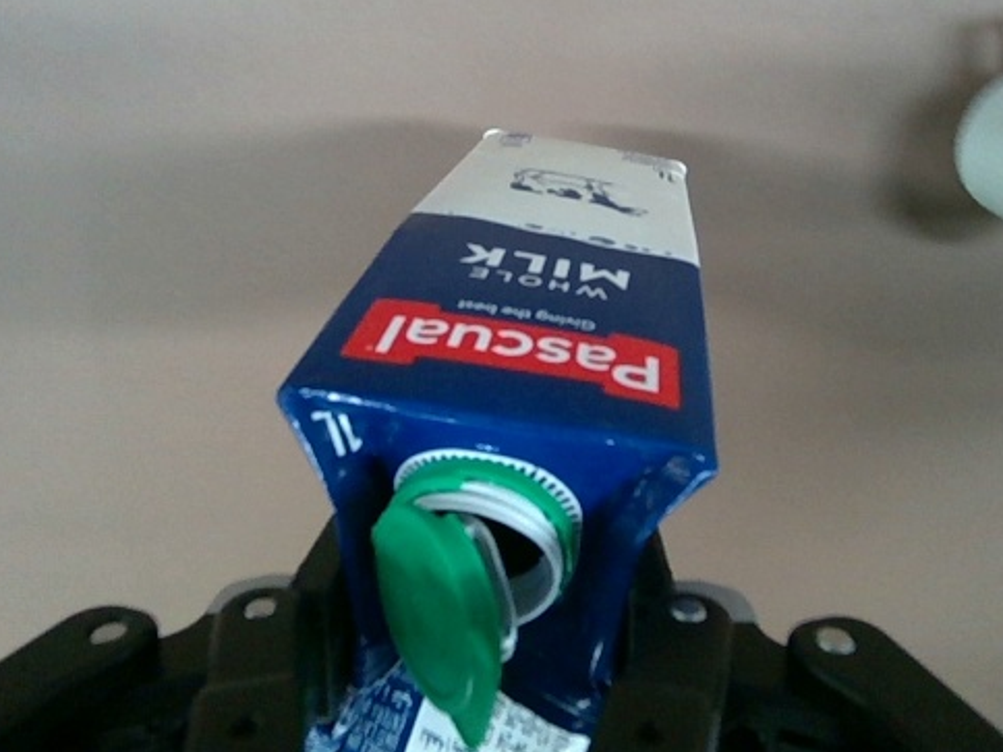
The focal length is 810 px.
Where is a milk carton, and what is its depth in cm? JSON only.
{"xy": [500, 411], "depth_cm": 11.9}
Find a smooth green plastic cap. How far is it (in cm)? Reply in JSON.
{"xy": [440, 597], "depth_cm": 11.6}
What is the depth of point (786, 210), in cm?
41.2
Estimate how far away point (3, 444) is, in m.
0.446
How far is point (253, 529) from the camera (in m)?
0.470
